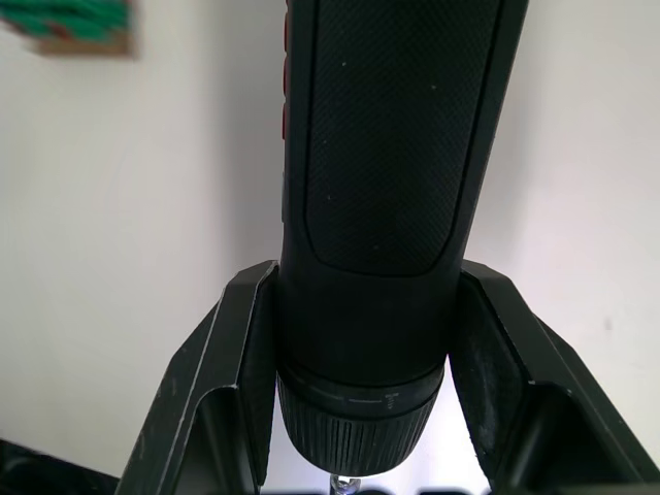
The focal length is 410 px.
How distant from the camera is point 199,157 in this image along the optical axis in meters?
0.157

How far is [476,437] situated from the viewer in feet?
0.246

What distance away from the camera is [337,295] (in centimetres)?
7.1

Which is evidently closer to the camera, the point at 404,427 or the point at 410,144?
the point at 410,144

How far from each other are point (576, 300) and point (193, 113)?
0.502ft

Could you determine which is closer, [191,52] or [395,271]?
[395,271]

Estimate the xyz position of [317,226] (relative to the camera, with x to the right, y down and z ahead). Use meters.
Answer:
(-0.002, -0.003, 0.067)

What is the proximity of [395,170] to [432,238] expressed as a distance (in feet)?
0.044

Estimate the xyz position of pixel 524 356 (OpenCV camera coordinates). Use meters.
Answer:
(0.030, 0.017, 0.061)

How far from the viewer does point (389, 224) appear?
65 mm

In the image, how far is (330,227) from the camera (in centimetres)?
6.7

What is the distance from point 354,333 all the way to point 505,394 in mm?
27

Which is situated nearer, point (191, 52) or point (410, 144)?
point (410, 144)

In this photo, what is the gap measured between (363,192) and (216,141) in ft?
0.348

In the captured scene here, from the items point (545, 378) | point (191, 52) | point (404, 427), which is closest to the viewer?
point (545, 378)

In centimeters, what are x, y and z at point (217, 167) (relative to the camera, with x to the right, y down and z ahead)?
(-4.4, -3.0, 15.6)

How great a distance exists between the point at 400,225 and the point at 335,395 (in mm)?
37

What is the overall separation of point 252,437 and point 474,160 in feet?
0.189

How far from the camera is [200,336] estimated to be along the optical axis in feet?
0.219

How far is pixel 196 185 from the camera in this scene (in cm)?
16.1

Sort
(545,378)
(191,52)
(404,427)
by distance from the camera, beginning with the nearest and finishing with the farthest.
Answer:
(545,378), (404,427), (191,52)

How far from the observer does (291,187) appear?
0.067m

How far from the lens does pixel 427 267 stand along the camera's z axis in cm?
6.9
